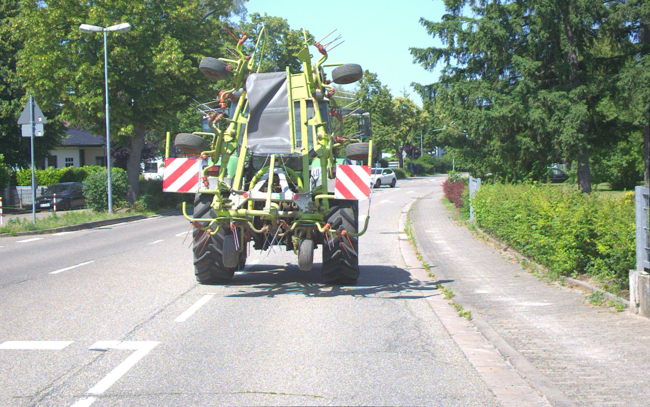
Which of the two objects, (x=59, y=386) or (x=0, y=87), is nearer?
(x=59, y=386)

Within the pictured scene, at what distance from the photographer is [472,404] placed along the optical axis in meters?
7.92

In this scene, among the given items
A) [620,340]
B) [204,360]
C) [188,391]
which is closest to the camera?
[188,391]

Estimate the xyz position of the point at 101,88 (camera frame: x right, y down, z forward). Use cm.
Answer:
(-782, -390, 4087)

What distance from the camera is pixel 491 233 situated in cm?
2821

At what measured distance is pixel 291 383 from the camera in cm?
867

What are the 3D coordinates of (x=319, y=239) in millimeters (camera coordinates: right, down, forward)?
(-46, 508, 14661)

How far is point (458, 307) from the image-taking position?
14021 millimetres

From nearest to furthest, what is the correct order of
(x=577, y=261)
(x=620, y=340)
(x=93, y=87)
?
(x=620, y=340) → (x=577, y=261) → (x=93, y=87)

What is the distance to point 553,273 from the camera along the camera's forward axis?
16.7 meters

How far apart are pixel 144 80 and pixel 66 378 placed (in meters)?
34.1

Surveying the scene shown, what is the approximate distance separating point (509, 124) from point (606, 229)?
21.9 meters

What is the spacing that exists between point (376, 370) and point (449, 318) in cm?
373

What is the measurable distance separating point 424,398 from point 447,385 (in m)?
0.60

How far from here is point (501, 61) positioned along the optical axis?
37985 mm

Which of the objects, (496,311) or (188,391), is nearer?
(188,391)

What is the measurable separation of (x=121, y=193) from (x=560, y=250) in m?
25.2

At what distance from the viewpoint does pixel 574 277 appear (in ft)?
51.8

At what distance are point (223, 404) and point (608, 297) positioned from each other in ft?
22.3

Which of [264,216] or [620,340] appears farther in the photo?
[264,216]

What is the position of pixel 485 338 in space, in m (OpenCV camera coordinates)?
(1.58, 1.34, 11.24)

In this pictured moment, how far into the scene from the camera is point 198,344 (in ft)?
35.3

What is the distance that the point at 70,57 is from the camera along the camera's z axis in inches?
1646
